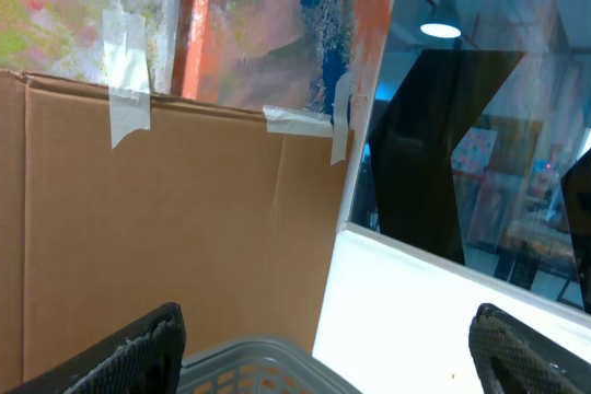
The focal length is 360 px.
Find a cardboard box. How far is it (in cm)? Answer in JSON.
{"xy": [185, 218], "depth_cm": 54.5}
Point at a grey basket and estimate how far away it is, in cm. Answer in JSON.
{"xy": [258, 364], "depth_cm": 52.0}
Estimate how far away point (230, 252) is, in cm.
63.2
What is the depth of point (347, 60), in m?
0.739
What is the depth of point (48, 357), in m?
0.450
